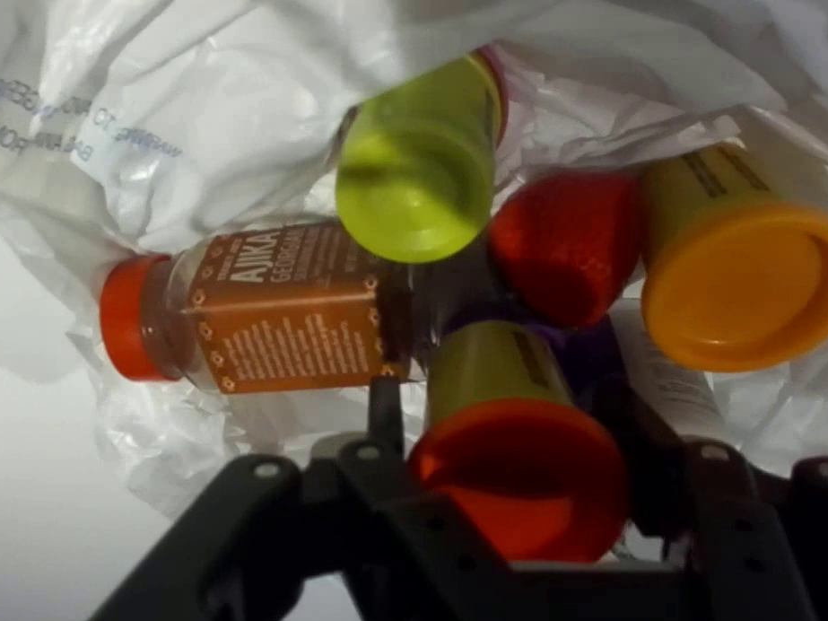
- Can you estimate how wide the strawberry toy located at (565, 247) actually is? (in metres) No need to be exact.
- approximately 0.04 m
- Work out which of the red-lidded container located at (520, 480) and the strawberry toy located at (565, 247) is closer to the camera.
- the red-lidded container
